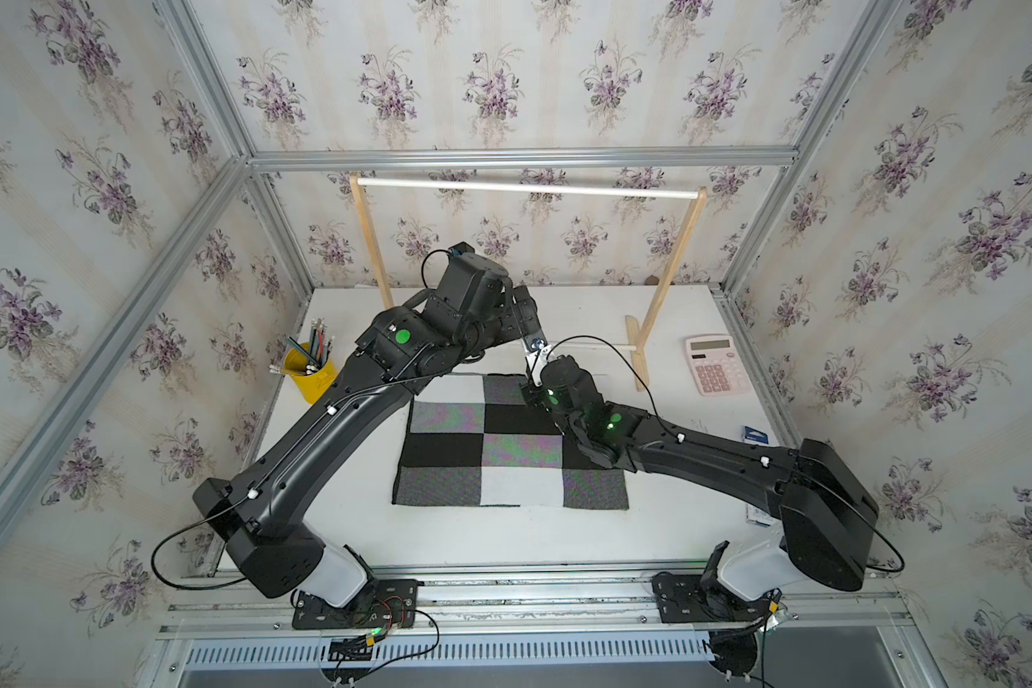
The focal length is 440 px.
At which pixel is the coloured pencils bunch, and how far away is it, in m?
(314, 359), 0.957 m
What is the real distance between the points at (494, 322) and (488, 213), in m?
0.61
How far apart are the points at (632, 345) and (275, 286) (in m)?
0.91
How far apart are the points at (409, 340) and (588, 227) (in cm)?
82.5
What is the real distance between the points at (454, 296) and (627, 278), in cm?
89.9
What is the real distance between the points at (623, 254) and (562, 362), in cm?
67.7
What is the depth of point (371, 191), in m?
1.06
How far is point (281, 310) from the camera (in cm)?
115.0
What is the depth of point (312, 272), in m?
1.24
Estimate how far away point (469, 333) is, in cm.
50.4
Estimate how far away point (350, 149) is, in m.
0.99
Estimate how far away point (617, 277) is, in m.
1.26
